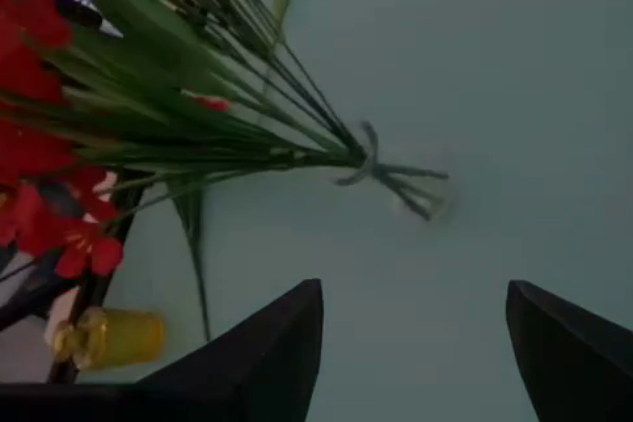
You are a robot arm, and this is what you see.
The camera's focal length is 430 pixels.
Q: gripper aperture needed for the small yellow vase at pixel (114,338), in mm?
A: Roughly 64 mm.
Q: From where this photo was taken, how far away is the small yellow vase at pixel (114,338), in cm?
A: Roughly 46.6 cm.
